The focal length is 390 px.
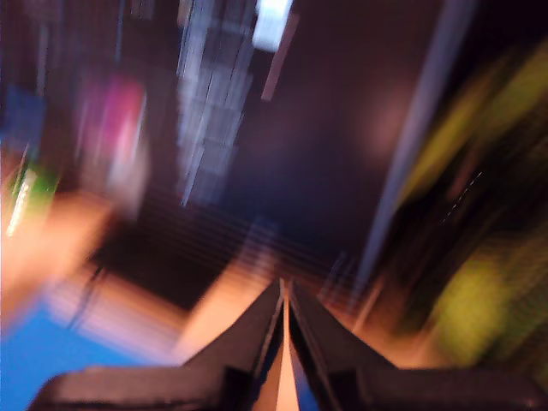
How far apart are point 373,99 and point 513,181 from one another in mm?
157

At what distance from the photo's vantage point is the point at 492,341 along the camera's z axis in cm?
30.4

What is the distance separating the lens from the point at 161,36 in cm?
31.8

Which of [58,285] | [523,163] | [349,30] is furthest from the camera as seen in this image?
[58,285]

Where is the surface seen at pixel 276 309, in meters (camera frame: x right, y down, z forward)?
(-0.001, 0.028, 0.105)

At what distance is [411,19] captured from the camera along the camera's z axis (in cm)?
25.7

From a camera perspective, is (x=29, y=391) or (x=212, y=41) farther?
(x=29, y=391)

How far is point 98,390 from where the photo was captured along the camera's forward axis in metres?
0.05

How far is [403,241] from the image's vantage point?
41.1 centimetres

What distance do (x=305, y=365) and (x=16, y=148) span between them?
0.47 meters

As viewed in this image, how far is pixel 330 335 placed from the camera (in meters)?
0.09

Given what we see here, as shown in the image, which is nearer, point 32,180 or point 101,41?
point 101,41

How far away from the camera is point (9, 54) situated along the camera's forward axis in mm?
384

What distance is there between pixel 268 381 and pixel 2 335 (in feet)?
1.62

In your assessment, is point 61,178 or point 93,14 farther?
point 61,178

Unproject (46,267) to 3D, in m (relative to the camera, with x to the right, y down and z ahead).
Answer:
(-0.326, 0.087, 0.549)

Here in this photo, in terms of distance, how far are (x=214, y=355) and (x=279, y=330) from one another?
0.094 feet

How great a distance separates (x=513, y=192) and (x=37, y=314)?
546 mm

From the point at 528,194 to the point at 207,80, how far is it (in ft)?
0.96

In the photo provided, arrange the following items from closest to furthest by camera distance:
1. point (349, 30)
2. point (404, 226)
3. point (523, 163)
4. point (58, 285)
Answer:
1. point (349, 30)
2. point (523, 163)
3. point (404, 226)
4. point (58, 285)

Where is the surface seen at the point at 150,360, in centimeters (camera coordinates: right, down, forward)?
(-14.9, 17.9, 45.2)

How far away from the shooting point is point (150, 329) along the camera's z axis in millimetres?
485

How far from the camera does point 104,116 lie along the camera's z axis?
379 millimetres
